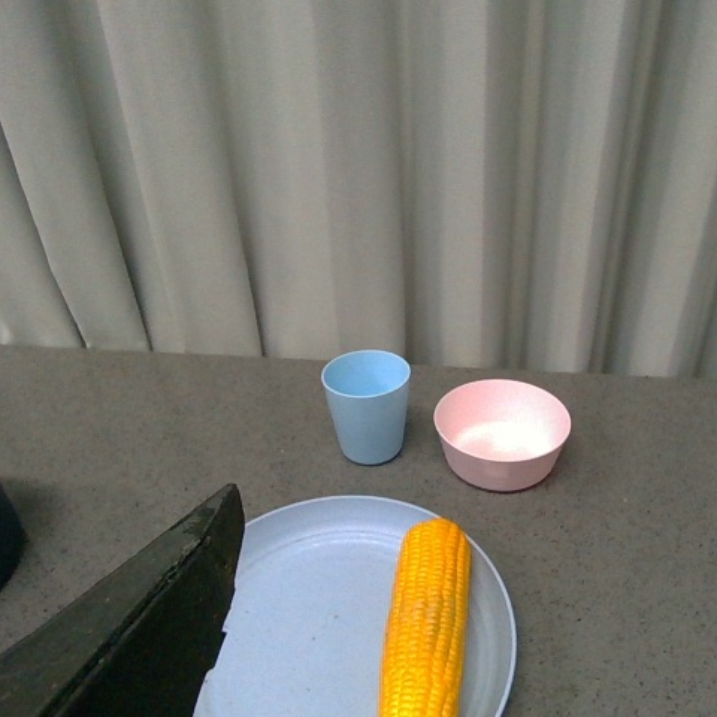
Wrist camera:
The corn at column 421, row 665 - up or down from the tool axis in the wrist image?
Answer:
Down, in the image.
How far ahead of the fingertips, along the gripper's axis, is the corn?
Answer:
12.0 cm.
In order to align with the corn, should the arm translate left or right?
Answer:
The corn? left.
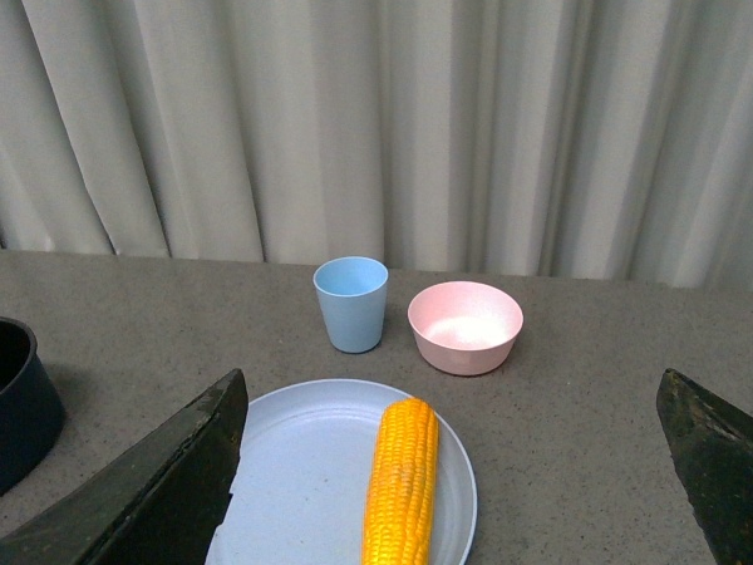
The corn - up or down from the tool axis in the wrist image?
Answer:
Down, in the image.
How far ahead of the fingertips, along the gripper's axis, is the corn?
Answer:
13.1 cm.
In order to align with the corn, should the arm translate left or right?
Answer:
The corn? left.
